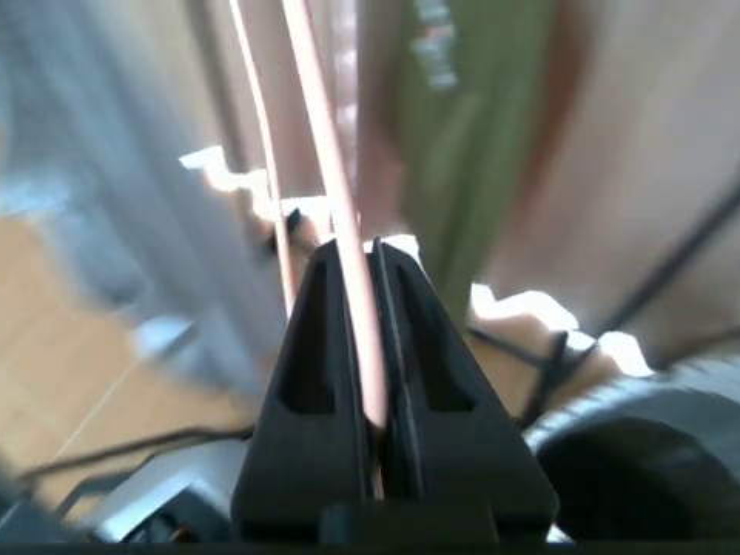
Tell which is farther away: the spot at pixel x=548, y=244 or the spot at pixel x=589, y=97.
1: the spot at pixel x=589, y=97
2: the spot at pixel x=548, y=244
2

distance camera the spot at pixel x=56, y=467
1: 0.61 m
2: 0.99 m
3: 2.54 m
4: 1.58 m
2

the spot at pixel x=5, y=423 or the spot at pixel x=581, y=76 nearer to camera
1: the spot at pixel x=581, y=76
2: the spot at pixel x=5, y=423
1

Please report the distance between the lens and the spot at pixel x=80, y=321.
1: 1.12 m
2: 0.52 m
1

